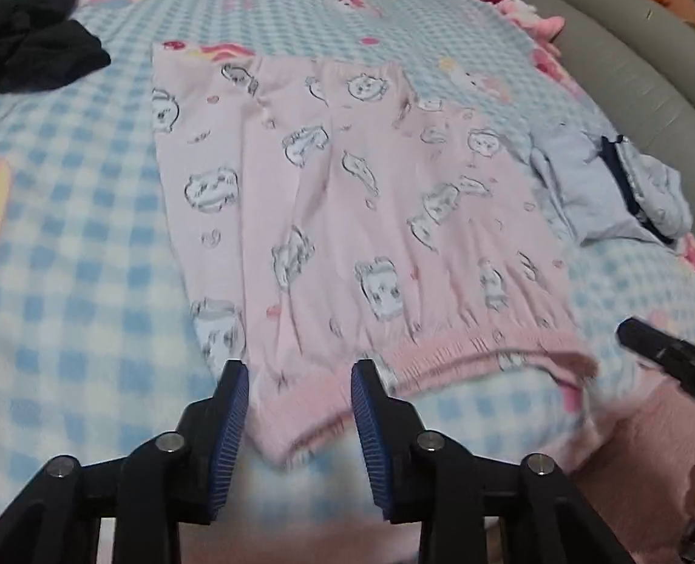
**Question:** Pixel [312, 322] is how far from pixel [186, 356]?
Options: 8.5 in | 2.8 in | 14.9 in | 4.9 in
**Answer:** 2.8 in

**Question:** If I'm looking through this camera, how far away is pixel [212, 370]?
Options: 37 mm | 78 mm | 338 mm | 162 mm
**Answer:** 162 mm

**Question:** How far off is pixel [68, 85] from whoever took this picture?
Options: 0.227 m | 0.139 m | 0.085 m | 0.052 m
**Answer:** 0.227 m

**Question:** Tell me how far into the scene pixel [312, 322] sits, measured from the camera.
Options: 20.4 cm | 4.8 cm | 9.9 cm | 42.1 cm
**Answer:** 20.4 cm

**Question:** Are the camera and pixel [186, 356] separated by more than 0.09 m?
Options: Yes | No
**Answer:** Yes

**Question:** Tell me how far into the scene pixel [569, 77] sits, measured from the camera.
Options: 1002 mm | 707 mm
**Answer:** 707 mm

